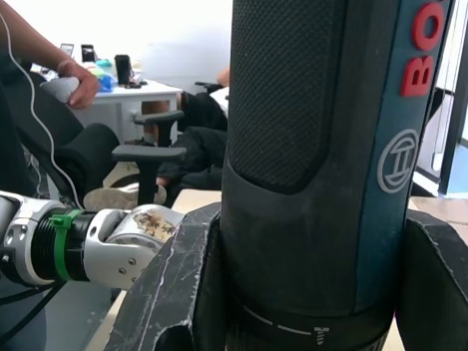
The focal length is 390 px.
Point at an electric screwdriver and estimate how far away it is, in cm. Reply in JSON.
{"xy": [341, 21], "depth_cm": 5.6}
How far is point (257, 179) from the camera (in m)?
0.067
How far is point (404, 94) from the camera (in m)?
0.061
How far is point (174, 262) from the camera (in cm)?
6.8
